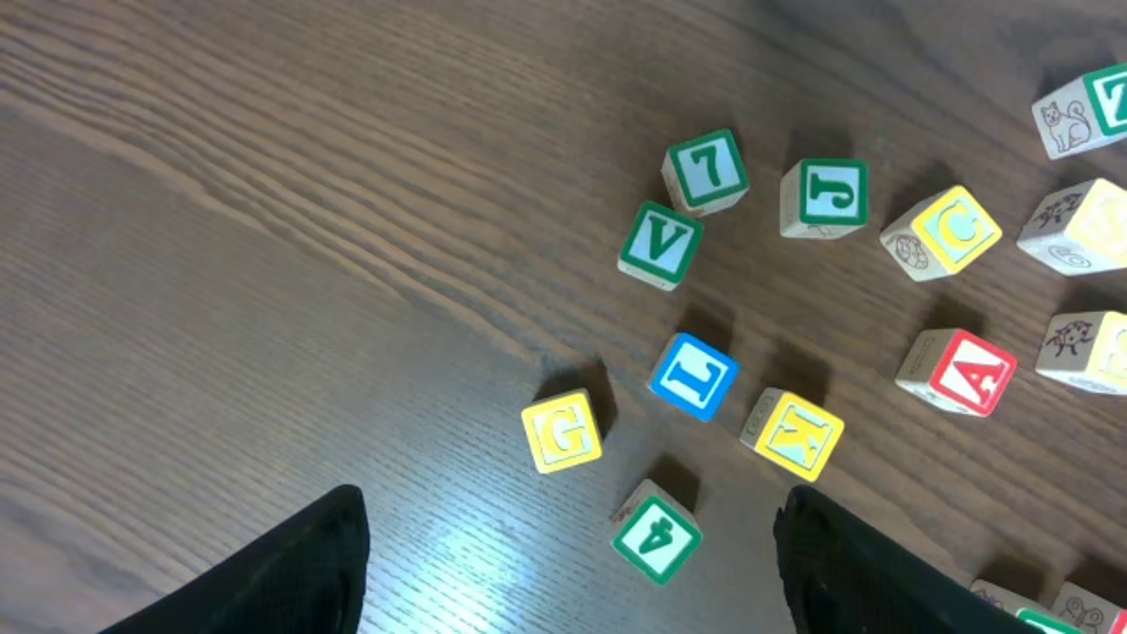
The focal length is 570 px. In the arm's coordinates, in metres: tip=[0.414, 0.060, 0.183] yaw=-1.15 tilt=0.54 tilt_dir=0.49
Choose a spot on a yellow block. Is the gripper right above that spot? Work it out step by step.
Yellow block: at (560, 430)
Going straight down, the gripper lands at: (577, 424)
Error right in the image ~ -0.008 m
Error up in the image ~ -0.003 m
Image right, in the arm's axes = (cos(yaw), sin(yaw)) = (cos(-1.15), sin(-1.15)) = (0.408, -0.913)
Image up, in the arm's axes = (-sin(yaw), cos(yaw)) = (0.913, 0.408)
Move = error right * image right + error up * image up = -0.008 * (0.408, -0.913) + (-0.003) * (0.913, 0.408) = (-0.006, 0.006) m
Goal = tip + move = (0.414, 0.060) + (-0.006, 0.006) = (0.408, 0.066) m
Length of the move = sqrt((-0.006)**2 + 0.006**2) = 0.008 m
Lined up (within 0.02 m)? 0.008 < 0.02, so yes
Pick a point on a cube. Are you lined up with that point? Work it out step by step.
Cube: at (944, 231)
Going straight down, the gripper lands at: (577, 424)
Error right in the image ~ 0.160 m
Error up in the image ~ 0.086 m
Image right, in the arm's axes = (cos(yaw), sin(yaw)) = (cos(-1.15), sin(-1.15)) = (0.408, -0.913)
Image up, in the arm's axes = (-sin(yaw), cos(yaw)) = (0.913, 0.408)
Move = error right * image right + error up * image up = 0.160 * (0.408, -0.913) + 0.086 * (0.913, 0.408) = (0.144, -0.111) m
Goal = tip + move = (0.414, 0.060) + (0.144, -0.111) = (0.558, -0.051) m
Length of the move = sqrt(0.144**2 + (-0.111)**2) = 0.182 m
Lined up (within 0.02 m)? 0.182 >= 0.02, so no
